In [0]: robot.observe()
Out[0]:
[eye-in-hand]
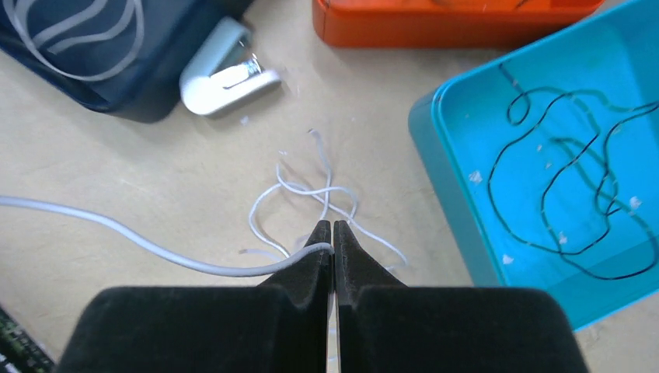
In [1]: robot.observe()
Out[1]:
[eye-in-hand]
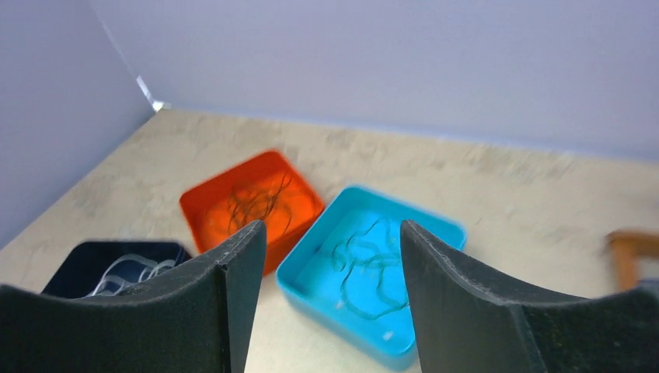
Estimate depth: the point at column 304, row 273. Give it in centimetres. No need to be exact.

From the look of it, the point at column 304, row 273 is 48 centimetres from the camera.

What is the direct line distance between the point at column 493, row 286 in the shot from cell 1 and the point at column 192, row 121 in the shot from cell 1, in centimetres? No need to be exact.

Straight-line distance, the point at column 493, row 286 in the shot from cell 1 to the point at column 192, row 121 in the shot from cell 1: 83 centimetres.

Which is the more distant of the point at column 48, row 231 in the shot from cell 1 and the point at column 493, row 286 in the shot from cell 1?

Given the point at column 48, row 231 in the shot from cell 1 and the point at column 493, row 286 in the shot from cell 1, the farther one from the lens is the point at column 48, row 231 in the shot from cell 1.

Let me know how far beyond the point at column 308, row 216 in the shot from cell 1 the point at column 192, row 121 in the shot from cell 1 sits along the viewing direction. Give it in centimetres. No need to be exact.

Along the optical axis, the point at column 192, row 121 in the shot from cell 1 lies beyond the point at column 308, row 216 in the shot from cell 1 by 25 centimetres.

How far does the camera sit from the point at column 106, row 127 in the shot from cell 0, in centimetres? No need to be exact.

The depth of the point at column 106, row 127 in the shot from cell 0 is 25 centimetres.

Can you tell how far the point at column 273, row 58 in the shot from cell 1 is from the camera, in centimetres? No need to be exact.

The point at column 273, row 58 in the shot from cell 1 is at a depth of 64 centimetres.

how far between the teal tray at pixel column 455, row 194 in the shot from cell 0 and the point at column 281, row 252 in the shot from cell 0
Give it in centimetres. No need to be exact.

The distance from the teal tray at pixel column 455, row 194 in the shot from cell 0 to the point at column 281, row 252 in the shot from cell 0 is 14 centimetres.

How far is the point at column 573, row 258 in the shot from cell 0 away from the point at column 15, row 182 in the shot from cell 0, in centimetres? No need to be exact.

The actual distance between the point at column 573, row 258 in the shot from cell 0 and the point at column 15, row 182 in the shot from cell 0 is close to 44 centimetres.

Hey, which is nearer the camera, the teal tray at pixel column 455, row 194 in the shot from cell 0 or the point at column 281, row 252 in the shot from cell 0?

For the teal tray at pixel column 455, row 194 in the shot from cell 0 versus the point at column 281, row 252 in the shot from cell 0, closer to the camera is the teal tray at pixel column 455, row 194 in the shot from cell 0.

